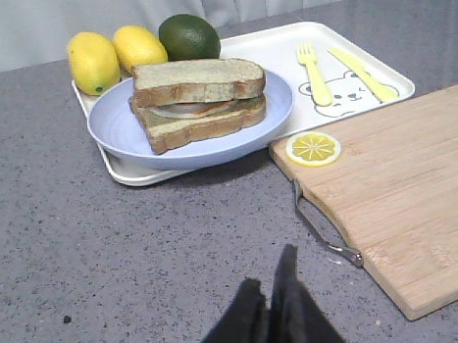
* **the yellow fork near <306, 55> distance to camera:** 68 centimetres.
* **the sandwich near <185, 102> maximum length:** 15 centimetres.
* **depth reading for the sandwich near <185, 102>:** 50 centimetres.
